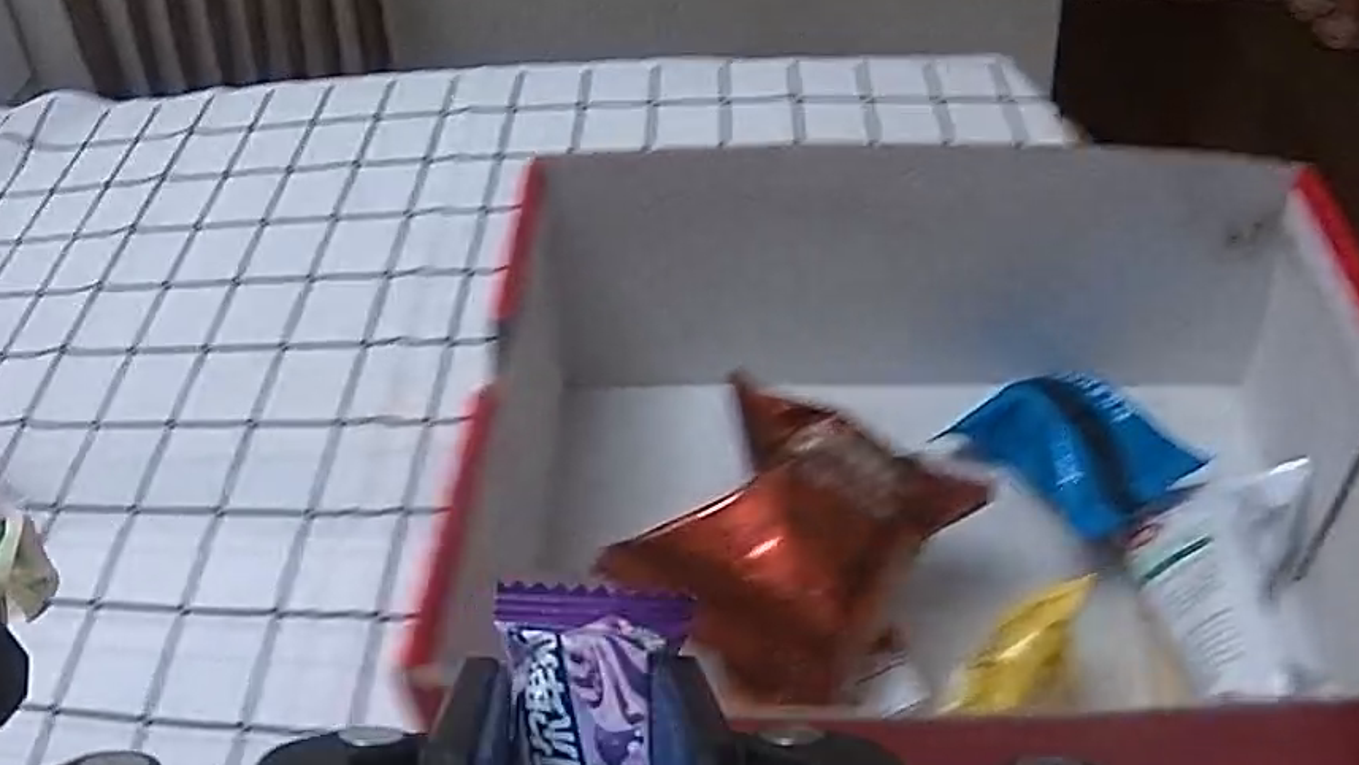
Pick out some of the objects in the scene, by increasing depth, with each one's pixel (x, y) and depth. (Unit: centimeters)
1. yellow snack packet: [1023, 662]; 29.4 cm
2. red snack packet: [792, 575]; 29.6 cm
3. blue snack packet: [1072, 438]; 35.2 cm

